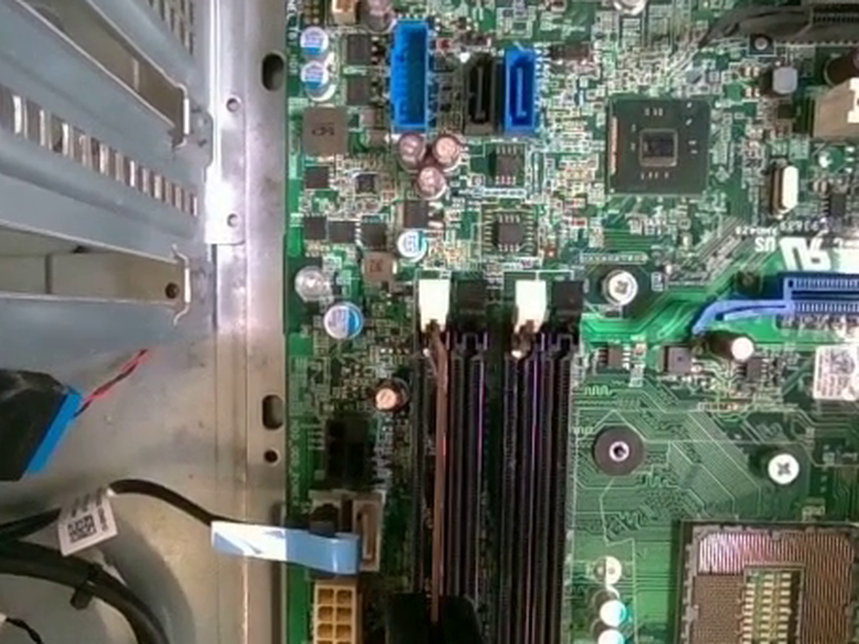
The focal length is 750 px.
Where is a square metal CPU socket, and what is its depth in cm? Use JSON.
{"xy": [765, 607], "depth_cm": 18.3}
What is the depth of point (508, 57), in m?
0.17
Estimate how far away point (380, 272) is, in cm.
17.8
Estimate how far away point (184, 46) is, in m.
0.16
